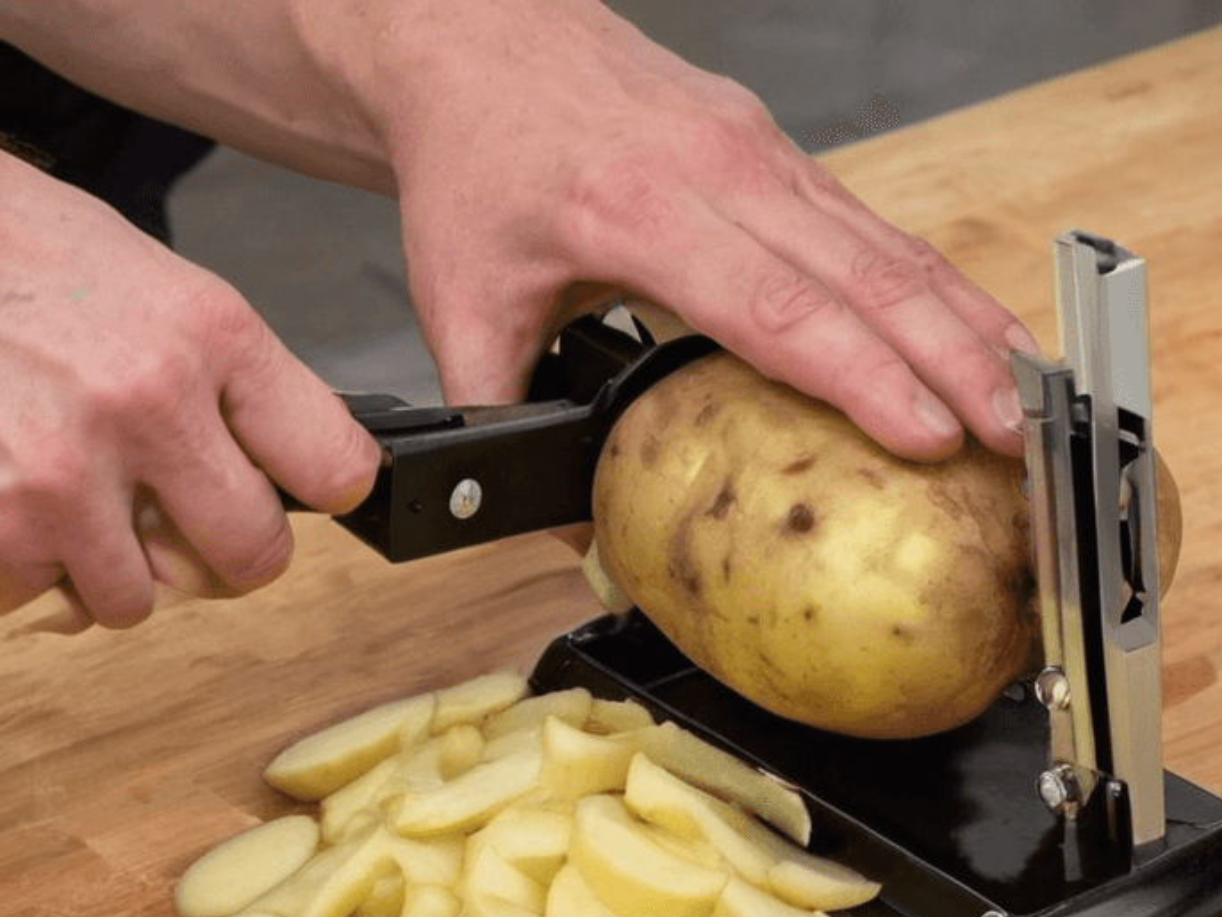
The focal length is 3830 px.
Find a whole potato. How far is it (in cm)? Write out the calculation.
Pixel: (825, 552)
Endpoints: (600, 466), (1167, 584)
Span in pixels = √((1167 − 600)² + (584 − 466)²) = 579 px
Actual span ≈ 12.8 cm
Depth = focal length × actual span ÷ span in pixels = 3830 × 12.8 ÷ 579 = 84.7 cm
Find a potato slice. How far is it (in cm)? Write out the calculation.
Pixel: (744, 841)
Endpoints: (628, 778), (860, 905)
Span in pixels = √((860 − 628)² + (905 − 778)²) = 264 px
Actual span ≈ 5.9 cm
Depth = focal length × actual span ÷ span in pixels = 3830 × 5.9 ÷ 264 = 85.6 cm
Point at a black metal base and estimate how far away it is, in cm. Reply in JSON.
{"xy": [971, 839], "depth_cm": 86.1}
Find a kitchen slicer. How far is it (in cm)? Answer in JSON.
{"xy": [967, 803], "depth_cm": 87.3}
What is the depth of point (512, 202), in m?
0.932
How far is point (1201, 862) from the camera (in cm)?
84.8
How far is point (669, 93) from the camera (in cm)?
94.0
